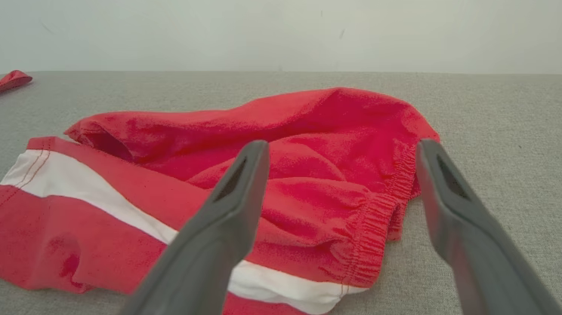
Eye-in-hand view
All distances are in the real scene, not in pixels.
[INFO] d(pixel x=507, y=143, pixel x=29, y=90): 0.56 m
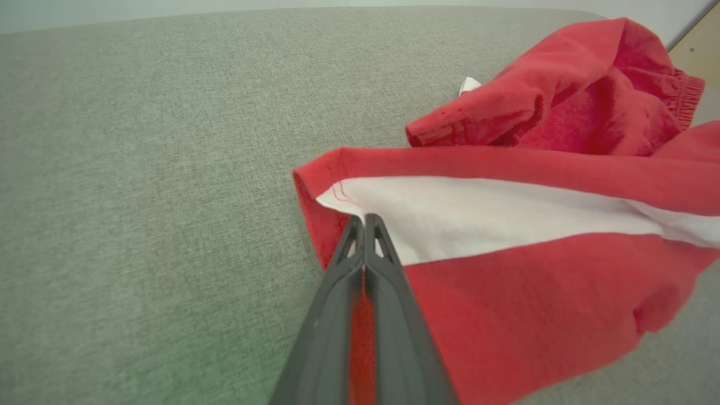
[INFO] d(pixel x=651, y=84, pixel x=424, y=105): 0.19 m
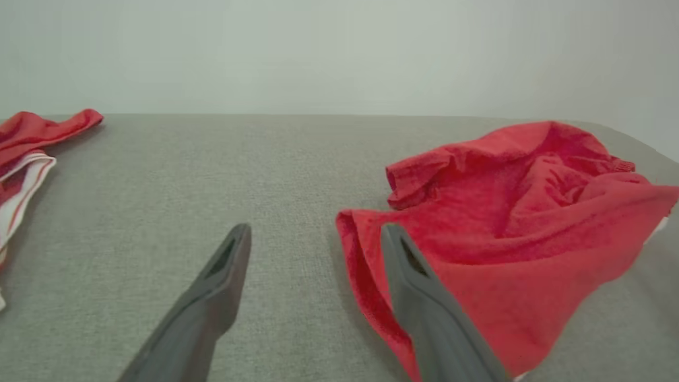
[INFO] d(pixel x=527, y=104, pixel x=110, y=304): 0.81 m
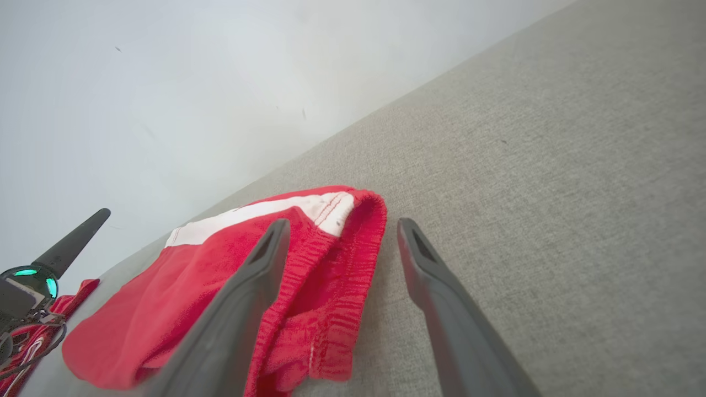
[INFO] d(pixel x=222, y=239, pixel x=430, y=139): 0.16 m
